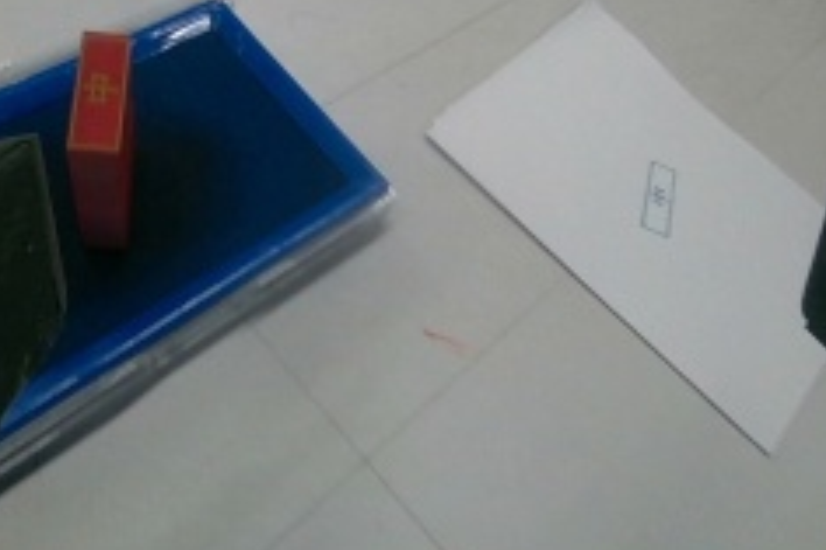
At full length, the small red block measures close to 2 inches.
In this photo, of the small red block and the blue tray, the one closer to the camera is the small red block.
